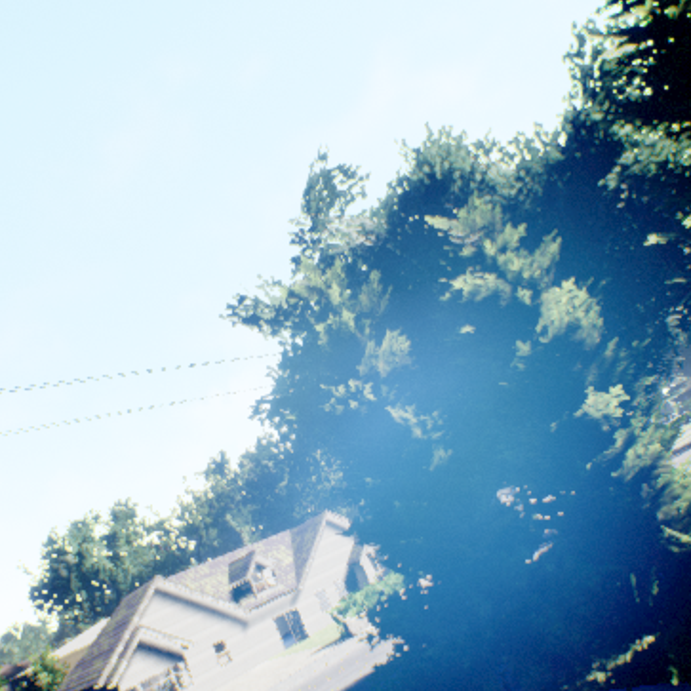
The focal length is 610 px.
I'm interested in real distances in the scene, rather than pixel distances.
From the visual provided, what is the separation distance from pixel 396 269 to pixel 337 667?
1824cm

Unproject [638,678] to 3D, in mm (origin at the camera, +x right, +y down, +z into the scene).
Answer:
(4503, 5159, 9111)

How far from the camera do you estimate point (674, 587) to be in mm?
9538

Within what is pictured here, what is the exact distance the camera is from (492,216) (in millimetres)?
11441

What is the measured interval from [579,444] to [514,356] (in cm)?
183

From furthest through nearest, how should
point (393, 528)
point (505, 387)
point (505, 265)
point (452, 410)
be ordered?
point (452, 410) > point (393, 528) > point (505, 265) > point (505, 387)

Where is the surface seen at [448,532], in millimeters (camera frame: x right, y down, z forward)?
(2134, 3949, 12508)

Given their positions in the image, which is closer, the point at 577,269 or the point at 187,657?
the point at 577,269

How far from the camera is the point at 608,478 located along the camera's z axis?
10.2 m

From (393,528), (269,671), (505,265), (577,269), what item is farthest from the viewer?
(269,671)

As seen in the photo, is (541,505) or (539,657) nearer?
(541,505)

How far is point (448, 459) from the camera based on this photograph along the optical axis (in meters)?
12.4

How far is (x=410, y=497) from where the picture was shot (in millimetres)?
12644

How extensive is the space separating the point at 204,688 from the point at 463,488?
3152cm

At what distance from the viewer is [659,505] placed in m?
9.95

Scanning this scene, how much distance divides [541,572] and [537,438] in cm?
379

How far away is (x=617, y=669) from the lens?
9.70 meters

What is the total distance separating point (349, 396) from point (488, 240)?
14.4 feet

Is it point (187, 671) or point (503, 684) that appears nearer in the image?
point (503, 684)

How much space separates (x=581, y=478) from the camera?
9.44 metres

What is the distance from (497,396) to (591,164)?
6718mm

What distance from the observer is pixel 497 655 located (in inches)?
438

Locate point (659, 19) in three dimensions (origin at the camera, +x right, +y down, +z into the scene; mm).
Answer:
(4012, -4116, 8468)
